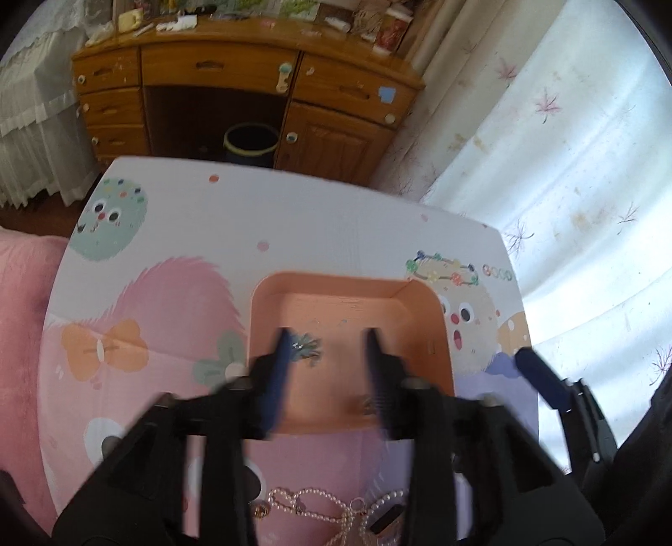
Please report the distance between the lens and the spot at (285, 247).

~0.271 m

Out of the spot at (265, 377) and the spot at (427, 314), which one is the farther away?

The spot at (427, 314)

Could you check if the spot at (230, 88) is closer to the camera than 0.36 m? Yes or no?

No

